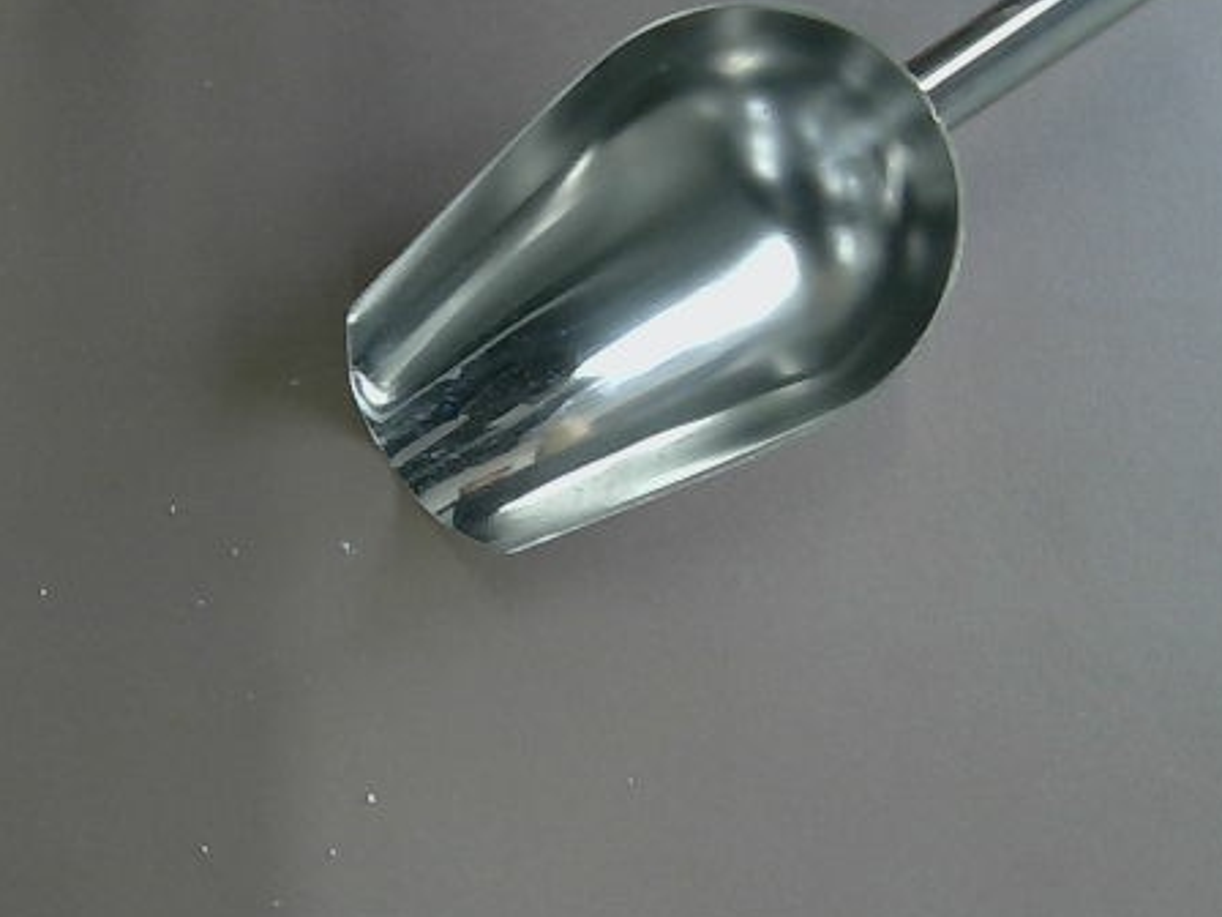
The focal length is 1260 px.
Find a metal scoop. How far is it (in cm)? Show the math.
Position in the image: (669, 356)
Opposite edges: (724, 5), (945, 289)
Size in the image = √((945 - 724)² + (289 - 5)²) = 360 px
Real size ≈ 8.2 cm
Depth = focal length · real size / size in the image = 1260 · 8.2 / 360 = 28.7 cm
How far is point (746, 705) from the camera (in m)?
0.32
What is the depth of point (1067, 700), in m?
0.32
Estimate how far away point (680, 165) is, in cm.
29.6
